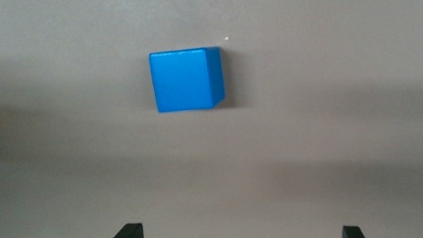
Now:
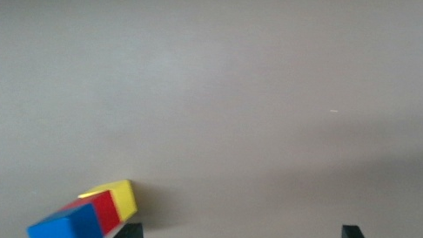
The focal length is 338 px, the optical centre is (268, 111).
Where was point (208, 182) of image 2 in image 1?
[40, 118]
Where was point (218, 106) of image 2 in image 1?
[56, 8]
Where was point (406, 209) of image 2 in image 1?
[314, 202]
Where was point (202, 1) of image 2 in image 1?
out of view
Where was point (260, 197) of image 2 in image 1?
[111, 151]
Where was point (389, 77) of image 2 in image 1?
out of view
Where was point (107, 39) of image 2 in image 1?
out of view
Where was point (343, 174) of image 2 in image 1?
[231, 138]
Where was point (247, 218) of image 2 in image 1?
[92, 176]
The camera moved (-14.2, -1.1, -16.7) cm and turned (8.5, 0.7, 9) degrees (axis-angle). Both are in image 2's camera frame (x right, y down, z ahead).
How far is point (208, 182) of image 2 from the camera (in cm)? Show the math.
In image 1: (40, 118)
Lens distortion: small
Without the rotation = (40, 118) rotated by (-8.5, -0.7, -9) degrees = (37, 206)
Parallax in x = 37 - 208 = -171 px
Pixels from centre = 37 - 268 = -231 px
Depth = (focal length × move right - pixels from centre × move ahead) / parallax = (338 × (-14.2) - (-231) × (-16.7)) / (-171) = (-4799.6 - 3857.7) / (-171) = -8657.3 / (-171) = 50.6 cm
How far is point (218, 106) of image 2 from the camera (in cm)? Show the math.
In image 1: (56, 8)
Lens distortion: small
Without the rotation = (56, 8) rotated by (-8.5, -0.7, -9) degrees = (46, 94)
Parallax in x = 46 - 218 = -172 px
Pixels from centre = 46 - 268 = -222 px
Depth = (focal length × move right - pixels from centre × move ahead) / parallax = (338 × (-14.2) - (-222) × (-16.7)) / (-172) = (-4799.6 - 3707.4) / (-172) = -8507 / (-172) = 49.5 cm
